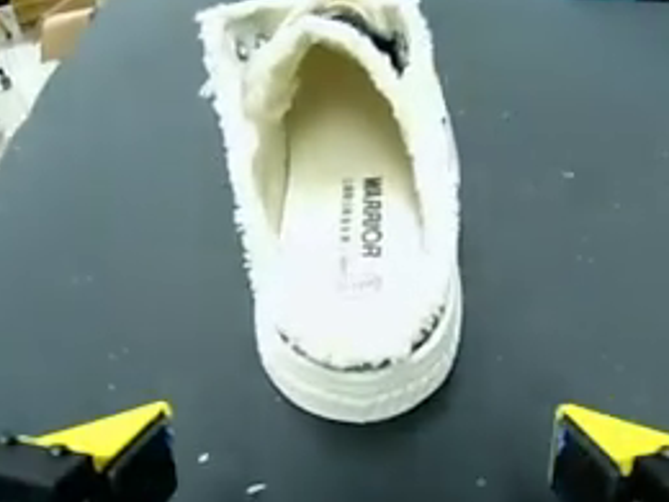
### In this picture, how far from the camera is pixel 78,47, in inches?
Approx. 17 in

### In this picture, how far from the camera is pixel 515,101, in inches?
Approx. 12 in

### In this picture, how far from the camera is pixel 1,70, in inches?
Approx. 81 in

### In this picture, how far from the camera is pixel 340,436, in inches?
Approx. 7 in

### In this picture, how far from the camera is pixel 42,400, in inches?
Approx. 8 in

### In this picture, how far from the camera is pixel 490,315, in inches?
Approx. 8 in

